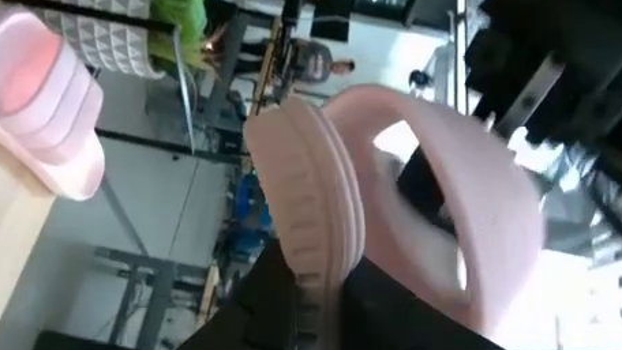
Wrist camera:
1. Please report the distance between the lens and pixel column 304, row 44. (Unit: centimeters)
Maybe 448.7 cm.
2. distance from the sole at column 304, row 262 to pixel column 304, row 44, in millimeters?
Looks like 4595 mm.
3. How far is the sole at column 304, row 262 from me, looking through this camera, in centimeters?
The sole at column 304, row 262 sits about 8.8 cm away.
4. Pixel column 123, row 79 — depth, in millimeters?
Roughly 2883 mm.
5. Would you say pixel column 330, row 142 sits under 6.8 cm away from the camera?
No
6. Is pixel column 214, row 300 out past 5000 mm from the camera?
No
